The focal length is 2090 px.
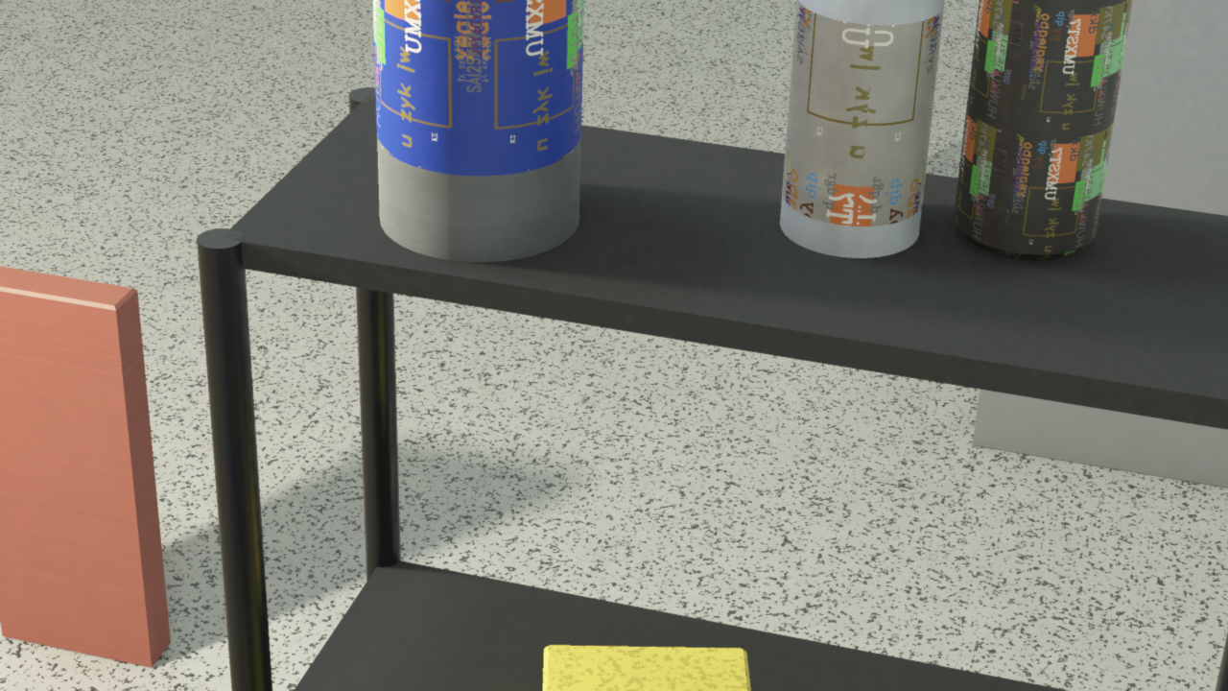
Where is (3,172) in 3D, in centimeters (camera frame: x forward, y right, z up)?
(408.6, -119.3, 33.8)

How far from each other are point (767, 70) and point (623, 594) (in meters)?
2.011

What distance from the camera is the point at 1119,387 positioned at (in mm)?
812

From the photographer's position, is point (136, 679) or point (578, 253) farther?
point (136, 679)

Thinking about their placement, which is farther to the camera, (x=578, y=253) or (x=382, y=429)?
(x=382, y=429)

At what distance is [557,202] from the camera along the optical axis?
2.921ft

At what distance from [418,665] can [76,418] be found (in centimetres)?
159.8

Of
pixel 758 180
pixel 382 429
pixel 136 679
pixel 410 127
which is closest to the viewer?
pixel 410 127

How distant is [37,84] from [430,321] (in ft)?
4.477

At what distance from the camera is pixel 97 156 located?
4.161 meters

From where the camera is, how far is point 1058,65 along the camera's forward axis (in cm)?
85.1

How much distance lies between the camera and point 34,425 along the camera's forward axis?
8.567 ft

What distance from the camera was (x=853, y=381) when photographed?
11.374 feet

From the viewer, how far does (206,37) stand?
15.558ft

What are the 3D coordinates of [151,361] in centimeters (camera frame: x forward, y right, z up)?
(346.0, -76.6, -2.6)

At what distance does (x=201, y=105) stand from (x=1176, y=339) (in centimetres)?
375.9

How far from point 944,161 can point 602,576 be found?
1.623m

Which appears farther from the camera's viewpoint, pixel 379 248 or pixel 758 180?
pixel 758 180

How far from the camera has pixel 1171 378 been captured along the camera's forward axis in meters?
0.815

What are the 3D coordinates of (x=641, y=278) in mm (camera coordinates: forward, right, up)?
(876, 11, 28)

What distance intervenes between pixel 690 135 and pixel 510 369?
104.2 cm

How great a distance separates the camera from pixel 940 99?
4.546 metres

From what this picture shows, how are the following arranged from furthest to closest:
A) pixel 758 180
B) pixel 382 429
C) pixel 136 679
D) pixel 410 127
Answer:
pixel 136 679
pixel 382 429
pixel 758 180
pixel 410 127
